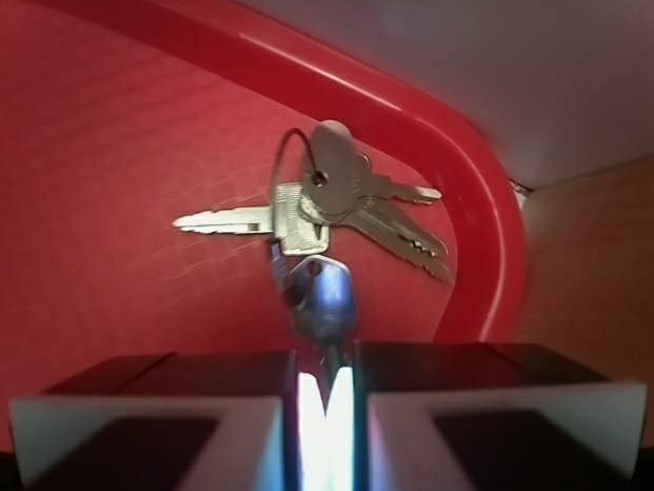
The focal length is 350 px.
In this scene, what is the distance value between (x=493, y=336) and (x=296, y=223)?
0.080 meters

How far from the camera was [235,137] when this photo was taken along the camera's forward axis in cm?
12.5

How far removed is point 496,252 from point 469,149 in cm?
3.8

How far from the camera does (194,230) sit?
0.121 metres

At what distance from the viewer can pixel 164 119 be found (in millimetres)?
121

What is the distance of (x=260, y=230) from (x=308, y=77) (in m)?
0.055

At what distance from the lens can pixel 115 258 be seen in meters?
0.118

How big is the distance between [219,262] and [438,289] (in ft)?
0.275

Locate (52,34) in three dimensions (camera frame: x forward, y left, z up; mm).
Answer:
(115, 103, 80)

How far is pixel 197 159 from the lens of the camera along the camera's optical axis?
0.123 metres

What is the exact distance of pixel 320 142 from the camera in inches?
4.92

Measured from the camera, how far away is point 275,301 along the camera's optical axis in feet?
0.415

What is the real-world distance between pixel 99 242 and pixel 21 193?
1.34 inches

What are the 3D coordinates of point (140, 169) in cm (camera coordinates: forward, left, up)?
(12.0, 6.7, 2.7)

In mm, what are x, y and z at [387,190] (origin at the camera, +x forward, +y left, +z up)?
(128, -22, 20)

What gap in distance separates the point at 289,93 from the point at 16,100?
102mm

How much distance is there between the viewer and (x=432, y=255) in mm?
133

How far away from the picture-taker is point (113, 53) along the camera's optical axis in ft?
0.390
